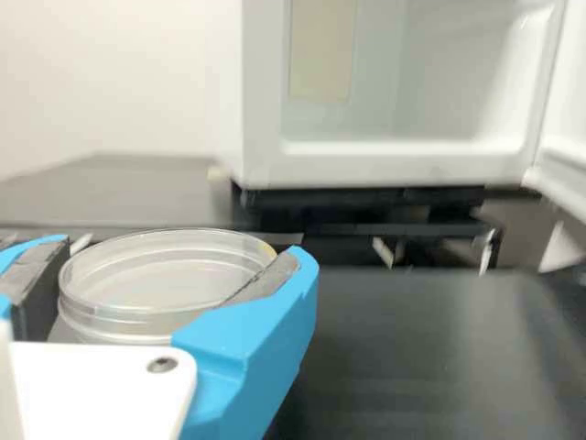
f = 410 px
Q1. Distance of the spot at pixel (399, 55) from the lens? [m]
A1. 0.656 meters

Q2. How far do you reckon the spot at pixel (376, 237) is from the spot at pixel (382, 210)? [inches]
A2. 1.4 inches

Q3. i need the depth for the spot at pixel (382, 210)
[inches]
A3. 16.7 inches

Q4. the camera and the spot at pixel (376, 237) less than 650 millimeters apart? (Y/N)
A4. Y

